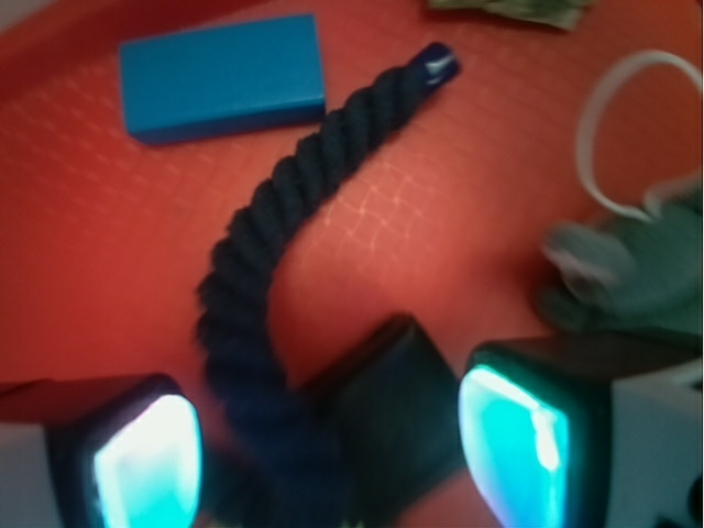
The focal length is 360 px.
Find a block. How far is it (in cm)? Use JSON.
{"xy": [224, 78], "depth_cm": 10.4}
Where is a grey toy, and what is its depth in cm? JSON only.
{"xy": [627, 281], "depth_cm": 8.1}
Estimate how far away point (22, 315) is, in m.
0.12
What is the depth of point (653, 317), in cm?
8.4
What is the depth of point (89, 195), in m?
0.12
